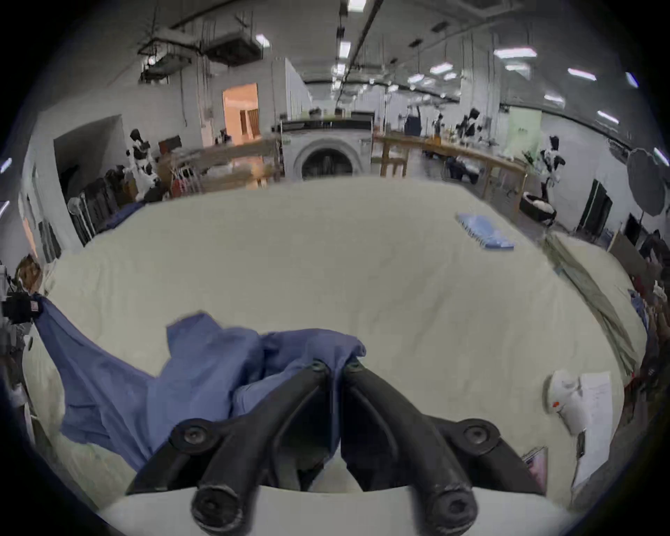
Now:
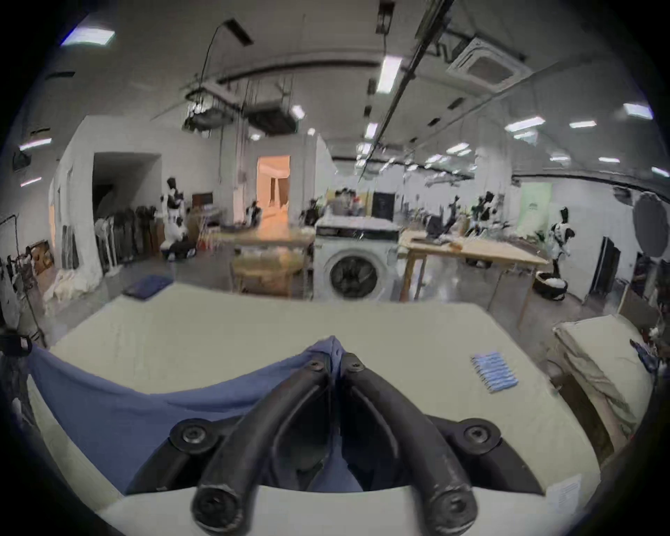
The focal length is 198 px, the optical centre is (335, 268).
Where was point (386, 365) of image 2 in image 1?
[360, 226]
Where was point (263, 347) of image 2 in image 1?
[227, 228]
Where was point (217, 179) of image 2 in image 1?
[182, 123]
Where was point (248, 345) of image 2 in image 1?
[213, 230]
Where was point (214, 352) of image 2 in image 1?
[178, 245]
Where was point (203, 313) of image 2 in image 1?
[172, 222]
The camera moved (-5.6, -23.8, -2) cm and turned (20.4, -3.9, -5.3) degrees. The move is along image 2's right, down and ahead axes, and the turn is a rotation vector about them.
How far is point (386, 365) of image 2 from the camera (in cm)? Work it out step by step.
Match in image 1: (360, 226)
Lens distortion: too large to triangulate
Depth ≈ 61.5 cm
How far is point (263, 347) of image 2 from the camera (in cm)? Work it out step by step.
Match in image 1: (227, 228)
Lens distortion: too large to triangulate
Depth ≈ 67.9 cm
